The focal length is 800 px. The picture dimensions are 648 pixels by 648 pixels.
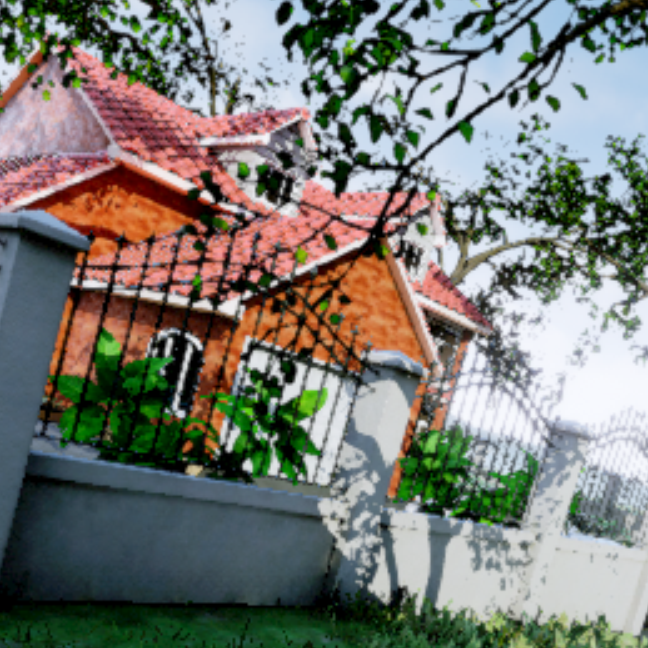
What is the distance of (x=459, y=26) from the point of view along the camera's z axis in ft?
10.7

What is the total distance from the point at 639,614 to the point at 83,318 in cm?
1372

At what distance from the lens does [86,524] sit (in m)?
5.15

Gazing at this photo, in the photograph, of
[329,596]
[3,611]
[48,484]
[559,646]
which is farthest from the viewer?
[559,646]

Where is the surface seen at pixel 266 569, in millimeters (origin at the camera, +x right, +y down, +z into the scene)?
(-471, 2006, 6254)

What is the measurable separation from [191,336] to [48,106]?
10.8 metres

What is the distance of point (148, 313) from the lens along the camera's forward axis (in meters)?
17.2

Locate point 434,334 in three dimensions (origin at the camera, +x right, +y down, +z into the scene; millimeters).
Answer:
(4190, 598, 30959)

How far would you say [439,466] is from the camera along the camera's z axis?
10473 millimetres

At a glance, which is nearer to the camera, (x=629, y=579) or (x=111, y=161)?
(x=629, y=579)

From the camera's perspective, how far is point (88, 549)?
5.17 m

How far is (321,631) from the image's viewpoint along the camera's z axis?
5.92 m

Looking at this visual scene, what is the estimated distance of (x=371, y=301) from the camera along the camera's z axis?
17654 mm

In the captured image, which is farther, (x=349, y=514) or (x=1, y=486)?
(x=349, y=514)

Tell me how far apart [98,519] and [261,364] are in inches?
422

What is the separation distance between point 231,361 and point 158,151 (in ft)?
24.7

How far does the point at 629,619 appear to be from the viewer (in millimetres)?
11110

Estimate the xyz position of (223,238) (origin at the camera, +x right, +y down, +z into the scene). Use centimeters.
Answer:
(-225, -173, 1879)

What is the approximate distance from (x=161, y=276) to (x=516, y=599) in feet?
35.0

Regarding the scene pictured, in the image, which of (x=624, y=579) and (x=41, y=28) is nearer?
(x=41, y=28)

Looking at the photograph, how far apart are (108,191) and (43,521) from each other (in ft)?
52.0

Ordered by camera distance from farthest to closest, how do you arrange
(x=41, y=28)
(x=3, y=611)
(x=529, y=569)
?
(x=41, y=28), (x=529, y=569), (x=3, y=611)

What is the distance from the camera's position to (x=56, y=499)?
4.99 meters
